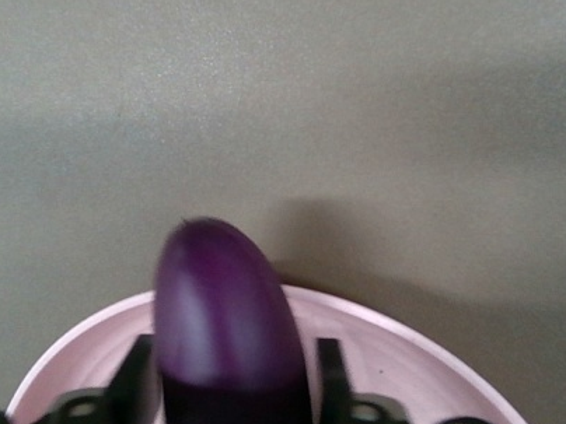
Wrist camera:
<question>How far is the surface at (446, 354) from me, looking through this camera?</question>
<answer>approximately 5.9 in</answer>
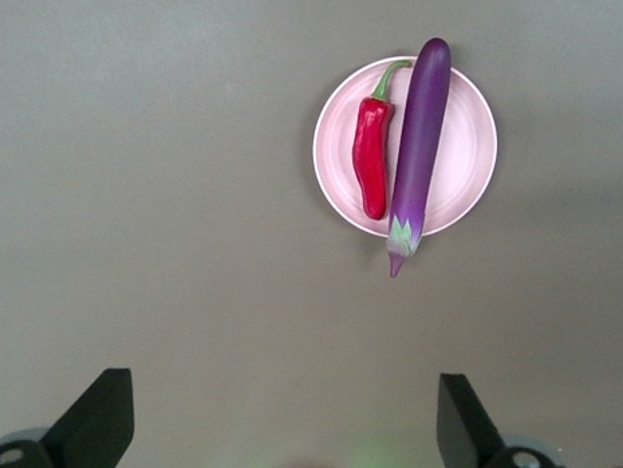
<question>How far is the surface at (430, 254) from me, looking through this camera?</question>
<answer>approximately 24.3 in</answer>
